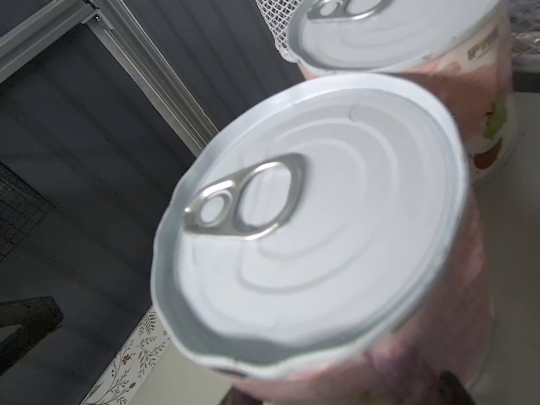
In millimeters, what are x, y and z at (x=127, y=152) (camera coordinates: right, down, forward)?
(-220, -80, 689)

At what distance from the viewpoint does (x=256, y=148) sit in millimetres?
107

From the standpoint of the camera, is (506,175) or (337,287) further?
(506,175)

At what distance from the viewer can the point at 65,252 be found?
0.658 metres

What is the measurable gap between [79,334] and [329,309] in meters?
0.717

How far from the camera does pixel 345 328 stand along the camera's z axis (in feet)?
0.220

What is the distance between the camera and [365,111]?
9.4 centimetres

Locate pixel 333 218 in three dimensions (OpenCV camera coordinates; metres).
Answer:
(0.014, 0.003, 0.081)

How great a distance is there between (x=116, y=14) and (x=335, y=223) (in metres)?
0.624

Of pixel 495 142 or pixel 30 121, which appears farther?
pixel 30 121

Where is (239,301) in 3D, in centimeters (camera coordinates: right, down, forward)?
(-0.5, 1.8, 8.2)

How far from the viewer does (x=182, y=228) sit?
0.334 feet

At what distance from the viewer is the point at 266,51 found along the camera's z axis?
48.4cm

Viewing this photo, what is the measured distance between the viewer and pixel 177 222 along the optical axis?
0.104 meters

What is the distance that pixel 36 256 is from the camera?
2.080 feet

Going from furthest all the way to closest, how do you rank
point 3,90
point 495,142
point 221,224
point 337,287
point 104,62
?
1. point 104,62
2. point 3,90
3. point 495,142
4. point 221,224
5. point 337,287

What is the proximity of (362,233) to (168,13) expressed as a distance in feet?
1.798

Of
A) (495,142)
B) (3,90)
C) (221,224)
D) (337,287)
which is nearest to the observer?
(337,287)

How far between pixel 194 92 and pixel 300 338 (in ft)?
2.156

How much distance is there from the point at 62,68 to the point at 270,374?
63.2cm

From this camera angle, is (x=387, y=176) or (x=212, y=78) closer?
(x=387, y=176)

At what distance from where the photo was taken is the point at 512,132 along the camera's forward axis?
0.416ft

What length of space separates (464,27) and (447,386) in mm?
84
